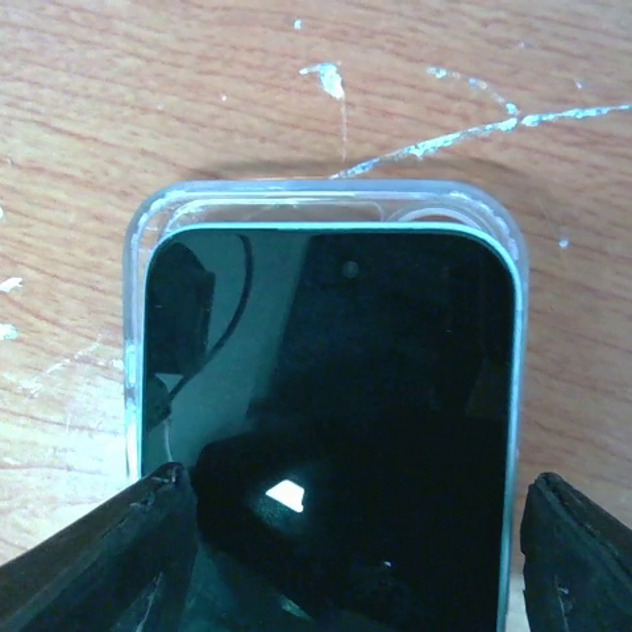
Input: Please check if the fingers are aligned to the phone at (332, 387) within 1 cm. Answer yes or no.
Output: no
